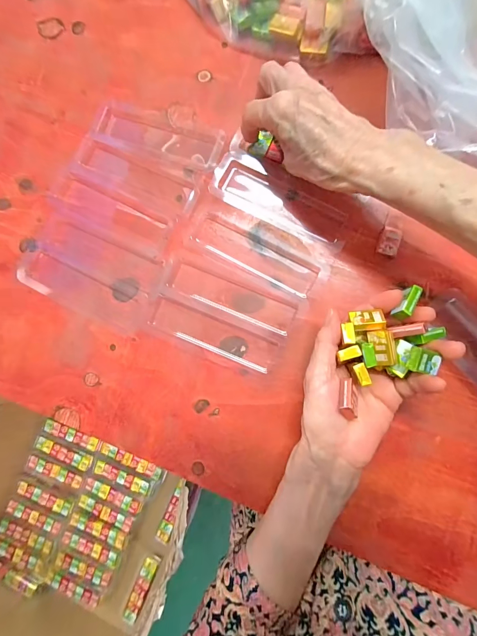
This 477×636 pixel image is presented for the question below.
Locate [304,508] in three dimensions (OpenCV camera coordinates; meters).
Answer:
(0.050, 0.143, 0.237)

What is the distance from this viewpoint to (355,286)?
0.930 feet

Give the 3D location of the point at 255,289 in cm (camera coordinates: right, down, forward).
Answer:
(1.7, -2.8, 29.5)

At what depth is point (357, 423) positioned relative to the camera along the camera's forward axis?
0.23m

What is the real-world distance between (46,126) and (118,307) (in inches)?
8.73

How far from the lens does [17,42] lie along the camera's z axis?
359 millimetres

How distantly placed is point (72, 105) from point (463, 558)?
0.57 meters

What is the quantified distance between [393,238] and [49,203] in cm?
34.3

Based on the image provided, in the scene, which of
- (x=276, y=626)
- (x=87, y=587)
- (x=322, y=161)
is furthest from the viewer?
(x=87, y=587)

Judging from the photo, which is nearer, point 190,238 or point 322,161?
point 322,161

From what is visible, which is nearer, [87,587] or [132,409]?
[132,409]

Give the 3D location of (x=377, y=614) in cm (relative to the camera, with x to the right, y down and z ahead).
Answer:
(11.5, 24.4, 26.1)

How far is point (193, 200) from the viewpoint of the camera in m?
0.31

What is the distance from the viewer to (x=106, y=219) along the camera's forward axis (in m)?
0.32

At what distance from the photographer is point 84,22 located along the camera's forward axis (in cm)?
34.5

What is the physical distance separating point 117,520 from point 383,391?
0.63 meters

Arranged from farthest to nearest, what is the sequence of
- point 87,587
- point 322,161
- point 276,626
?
point 87,587, point 276,626, point 322,161

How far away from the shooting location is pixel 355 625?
0.863ft

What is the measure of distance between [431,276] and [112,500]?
0.69 meters

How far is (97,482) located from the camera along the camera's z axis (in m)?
0.65

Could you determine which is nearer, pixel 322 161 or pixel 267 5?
pixel 322 161

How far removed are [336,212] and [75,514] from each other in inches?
29.02

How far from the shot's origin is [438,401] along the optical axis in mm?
268
